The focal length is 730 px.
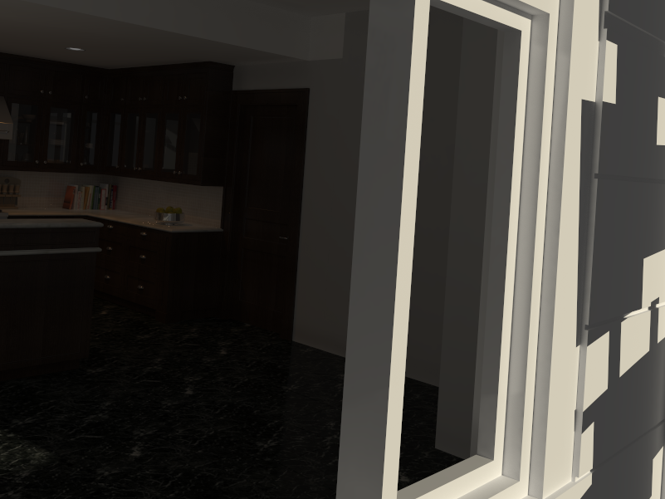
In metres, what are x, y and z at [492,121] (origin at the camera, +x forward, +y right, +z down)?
(2.57, 0.57, -0.45)

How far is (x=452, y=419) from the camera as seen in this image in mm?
4451

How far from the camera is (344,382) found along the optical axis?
6.64 ft

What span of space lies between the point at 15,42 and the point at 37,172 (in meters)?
1.98

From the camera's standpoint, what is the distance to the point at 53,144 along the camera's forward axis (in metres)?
8.21

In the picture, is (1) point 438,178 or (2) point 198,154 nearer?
(1) point 438,178

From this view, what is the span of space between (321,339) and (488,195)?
4218mm

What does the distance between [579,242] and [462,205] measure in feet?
5.83

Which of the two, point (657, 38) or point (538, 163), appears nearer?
point (538, 163)

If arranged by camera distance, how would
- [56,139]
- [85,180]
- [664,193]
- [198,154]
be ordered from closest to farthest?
[664,193] < [198,154] < [56,139] < [85,180]

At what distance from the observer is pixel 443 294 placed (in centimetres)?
571

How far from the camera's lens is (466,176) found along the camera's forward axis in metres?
4.30

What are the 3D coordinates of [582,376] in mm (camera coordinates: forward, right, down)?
(2653, 880, 443)

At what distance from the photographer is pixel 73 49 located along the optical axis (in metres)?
6.97

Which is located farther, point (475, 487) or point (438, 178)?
point (438, 178)

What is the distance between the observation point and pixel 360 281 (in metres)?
1.97

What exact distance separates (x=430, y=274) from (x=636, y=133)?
3.07 meters

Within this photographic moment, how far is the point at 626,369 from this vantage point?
2.96 m

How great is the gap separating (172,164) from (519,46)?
19.1 feet

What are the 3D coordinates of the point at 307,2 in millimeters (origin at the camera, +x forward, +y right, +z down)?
(6010, -212, -2081)

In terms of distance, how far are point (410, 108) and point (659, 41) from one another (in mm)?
1690

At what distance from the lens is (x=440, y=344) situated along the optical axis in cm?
576

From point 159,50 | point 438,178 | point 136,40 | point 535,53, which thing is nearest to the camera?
point 535,53
